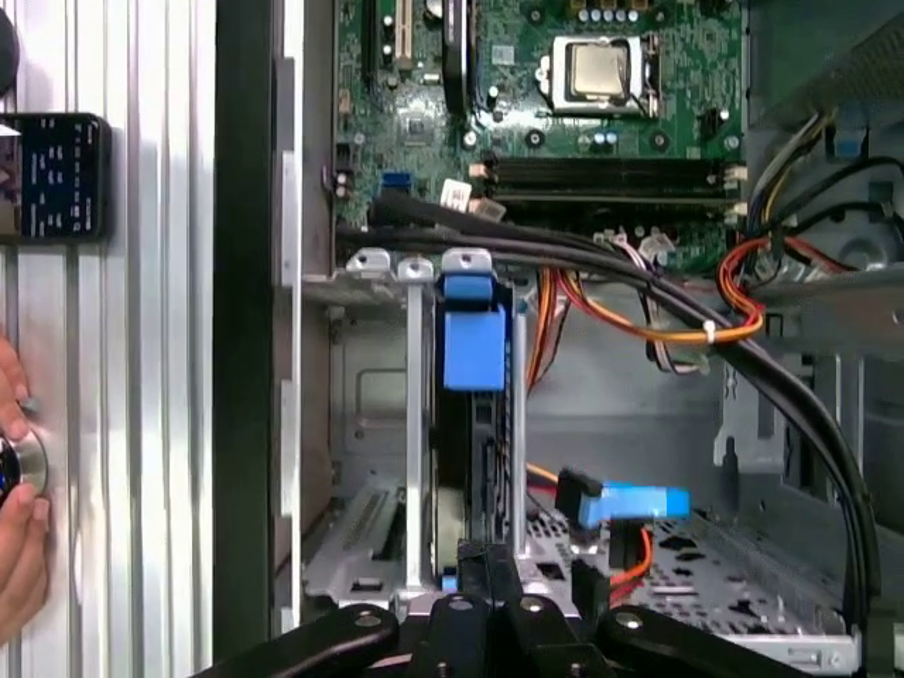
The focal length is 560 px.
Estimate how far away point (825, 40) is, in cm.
27.1
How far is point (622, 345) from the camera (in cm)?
35.2
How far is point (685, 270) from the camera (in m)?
0.33
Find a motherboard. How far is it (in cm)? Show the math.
Location: (585, 116)
Opposite edges: (337, 120), (742, 132)
Size in pixels = √((742 - 337)² + (132 - 120)²) = 405 px
Actual size ≈ 24.3 cm
Distance from the camera = focal length · actual size / size in pixels = 560 · 24.3 / 405 = 33.6 cm
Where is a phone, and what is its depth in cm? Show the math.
Location: (54, 154)
Opposite edges: (55, 113), (55, 243)
Size in pixels = 243 - 113 = 130 px
Actual size ≈ 7.9 cm
Distance from the camera = focal length · actual size / size in pixels = 560 · 7.9 / 130 = 34.0 cm
